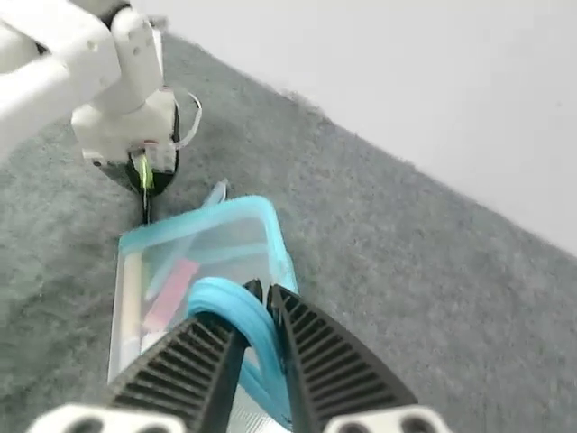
**Question:** If you stretched a string from pixel (196, 84) straight to pixel (524, 32), how long would it be (cm)?
**Answer:** 34.6 cm

**Question:** Straight-line distance, pixel (424, 420) to pixel (284, 233) (cm)?
**Answer:** 30.9 cm

**Question:** How far away from the viewer does pixel (500, 341) sit (cm)?
**Answer:** 36.9 cm

**Question:** Does pixel (20, 159) lie farther from the camera than pixel (424, 420)? Write 1 for yes and 0 for no.
**Answer:** 1

**Question:** Camera distance of pixel (284, 233) (cm)?
**Answer:** 37.9 cm

**Question:** Which is the far one, pixel (196, 84) or pixel (524, 32)?
**Answer:** pixel (196, 84)

**Question:** What's the length of the vector from pixel (20, 159) to pixel (500, 341) (cm)?
**Answer:** 45.4 cm

**Question:** In this picture, how far from the camera is pixel (483, 72) (cm)?
**Answer:** 41.0 cm

